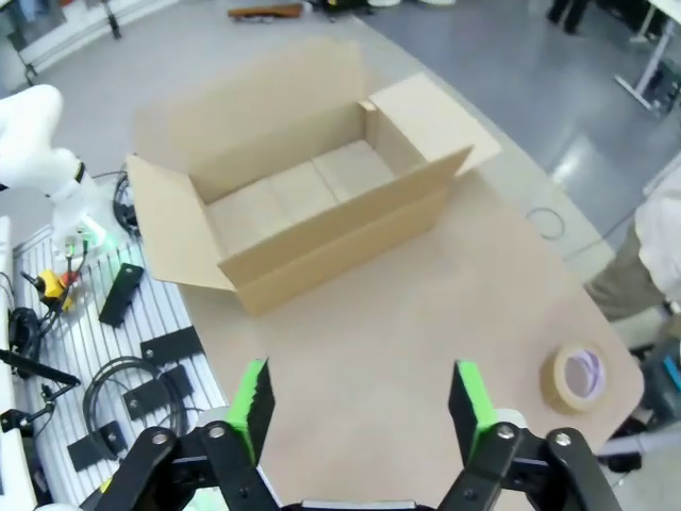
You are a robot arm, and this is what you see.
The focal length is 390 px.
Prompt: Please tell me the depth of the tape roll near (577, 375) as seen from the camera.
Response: approx. 0.52 m

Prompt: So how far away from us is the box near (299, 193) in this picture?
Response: approx. 0.70 m

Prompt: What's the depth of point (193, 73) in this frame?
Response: approx. 2.33 m

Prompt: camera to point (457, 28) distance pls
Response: approx. 2.61 m

